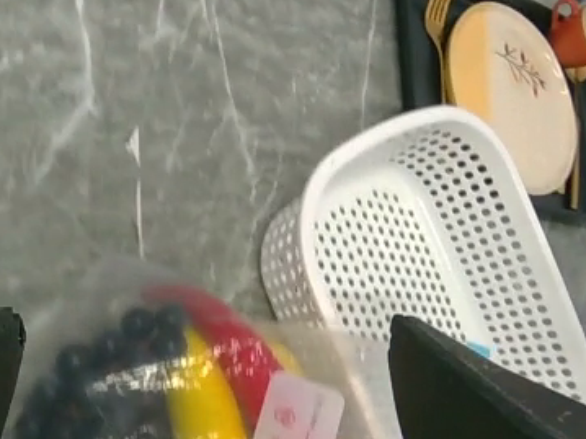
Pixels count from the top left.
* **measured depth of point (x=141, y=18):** 449 millimeters
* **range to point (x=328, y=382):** 378 millimeters
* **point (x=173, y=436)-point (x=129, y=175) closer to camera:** point (x=173, y=436)
